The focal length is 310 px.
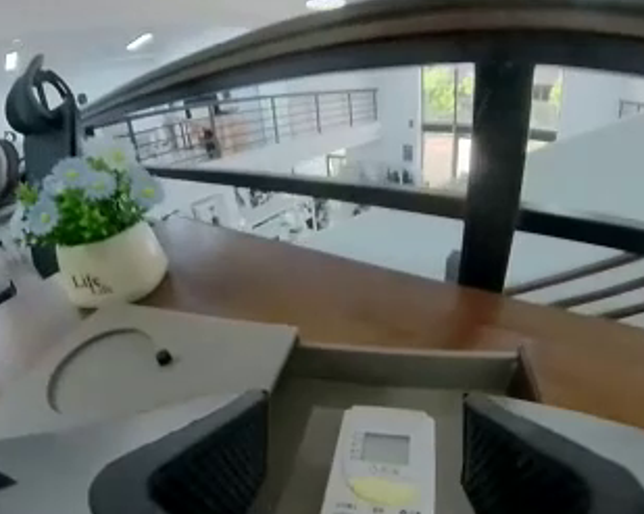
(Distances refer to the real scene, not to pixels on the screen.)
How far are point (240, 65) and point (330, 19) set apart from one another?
181 millimetres

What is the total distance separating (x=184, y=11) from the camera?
3.862 m

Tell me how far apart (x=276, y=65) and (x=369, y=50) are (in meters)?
0.156

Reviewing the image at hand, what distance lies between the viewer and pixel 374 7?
29.5 cm

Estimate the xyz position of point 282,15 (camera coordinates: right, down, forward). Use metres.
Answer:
(-0.791, -4.261, 4.736)

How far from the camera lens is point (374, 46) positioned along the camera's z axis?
0.319 meters

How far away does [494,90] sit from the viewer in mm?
271

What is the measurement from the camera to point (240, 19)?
442.5cm

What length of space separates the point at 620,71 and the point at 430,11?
19.9cm

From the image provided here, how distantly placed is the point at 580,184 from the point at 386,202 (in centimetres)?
148.1

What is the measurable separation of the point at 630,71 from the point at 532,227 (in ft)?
0.642

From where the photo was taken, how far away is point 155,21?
12.159 feet

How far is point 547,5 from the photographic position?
7.66 inches

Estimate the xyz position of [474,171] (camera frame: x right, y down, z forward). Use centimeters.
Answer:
(17.0, -9.6, 32.2)

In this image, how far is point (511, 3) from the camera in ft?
0.698

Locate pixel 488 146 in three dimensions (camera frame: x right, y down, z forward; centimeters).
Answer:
(18.0, -12.0, 30.1)

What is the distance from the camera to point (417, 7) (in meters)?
0.265

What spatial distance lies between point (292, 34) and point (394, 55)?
0.152 metres
